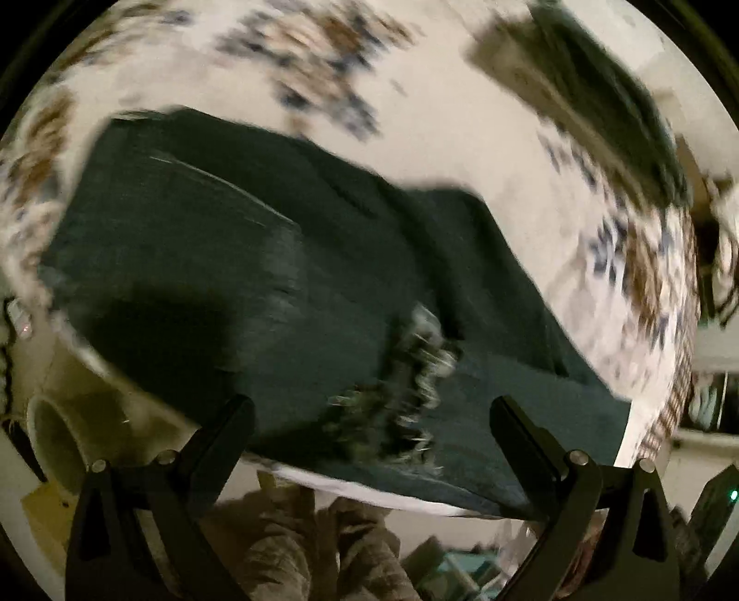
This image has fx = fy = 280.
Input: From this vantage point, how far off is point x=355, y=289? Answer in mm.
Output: 171
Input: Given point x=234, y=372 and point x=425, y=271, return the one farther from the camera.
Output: point x=425, y=271
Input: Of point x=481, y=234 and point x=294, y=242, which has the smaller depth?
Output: point x=294, y=242
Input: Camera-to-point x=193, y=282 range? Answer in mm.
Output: 147
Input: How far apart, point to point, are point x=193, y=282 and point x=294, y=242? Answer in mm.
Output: 68
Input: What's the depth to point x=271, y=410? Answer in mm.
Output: 158
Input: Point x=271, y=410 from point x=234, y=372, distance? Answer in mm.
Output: 32
